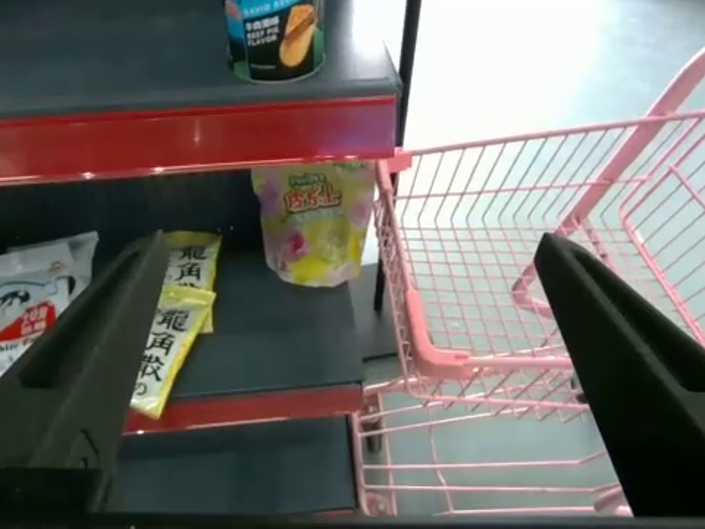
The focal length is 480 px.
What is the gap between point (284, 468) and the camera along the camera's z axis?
0.92 meters

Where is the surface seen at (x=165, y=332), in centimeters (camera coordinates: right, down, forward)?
(-24.9, 9.2, 62.6)

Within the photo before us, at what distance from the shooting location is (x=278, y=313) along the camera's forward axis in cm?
68.7

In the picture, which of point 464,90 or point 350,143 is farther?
point 464,90

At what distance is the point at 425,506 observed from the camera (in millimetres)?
978

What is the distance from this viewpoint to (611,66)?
7.936 ft

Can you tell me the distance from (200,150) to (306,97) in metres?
0.07

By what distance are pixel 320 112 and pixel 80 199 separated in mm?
540

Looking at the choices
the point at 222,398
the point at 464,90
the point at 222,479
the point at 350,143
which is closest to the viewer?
the point at 350,143

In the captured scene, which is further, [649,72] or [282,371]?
[649,72]

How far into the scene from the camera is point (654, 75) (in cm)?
239.2

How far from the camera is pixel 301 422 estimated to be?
97.2cm

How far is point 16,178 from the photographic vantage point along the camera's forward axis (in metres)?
0.29

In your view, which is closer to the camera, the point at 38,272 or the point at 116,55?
the point at 116,55

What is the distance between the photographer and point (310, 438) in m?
0.95

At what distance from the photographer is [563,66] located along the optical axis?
240.2 centimetres

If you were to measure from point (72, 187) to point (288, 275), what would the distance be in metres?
0.34

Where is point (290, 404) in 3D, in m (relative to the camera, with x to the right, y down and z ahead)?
(-0.082, 0.183, 0.624)

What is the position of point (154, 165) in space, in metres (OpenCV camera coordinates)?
(-0.128, -0.064, 0.303)

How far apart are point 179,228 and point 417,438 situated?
2.197ft

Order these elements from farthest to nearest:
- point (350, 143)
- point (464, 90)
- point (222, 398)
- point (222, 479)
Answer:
point (464, 90) → point (222, 479) → point (222, 398) → point (350, 143)

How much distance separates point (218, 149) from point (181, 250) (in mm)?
461

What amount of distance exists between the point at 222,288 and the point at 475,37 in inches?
92.80
